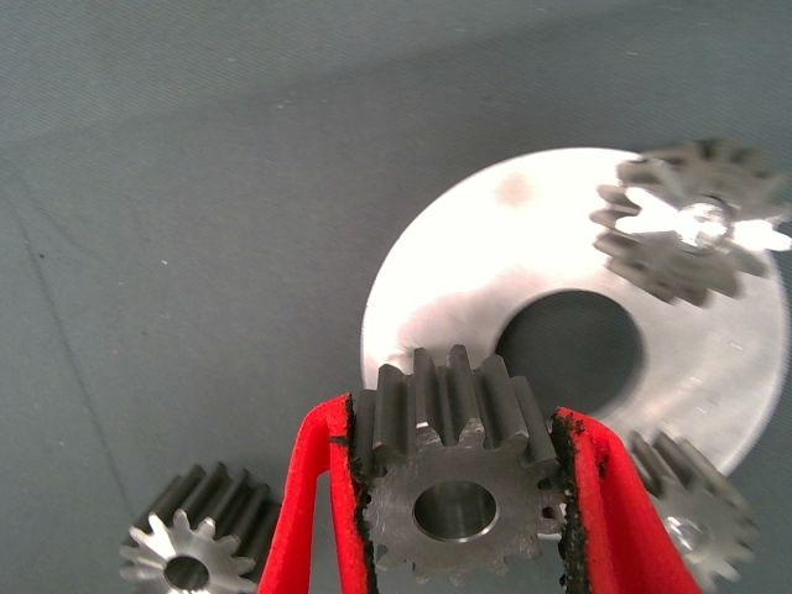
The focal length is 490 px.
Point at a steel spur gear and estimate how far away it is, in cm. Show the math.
Location: (458, 464)
Endpoints: (362, 477), (553, 450)
Size in pixels = √((553 − 362)² + (477 − 450)²) = 193 px
Physical size ≈ 3.2 cm
Depth = focal length × physical size / size in pixels = 490 × 3.2 / 193 = 8.1 cm
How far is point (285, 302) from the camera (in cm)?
17.5
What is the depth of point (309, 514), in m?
0.070
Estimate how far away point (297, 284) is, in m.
0.173
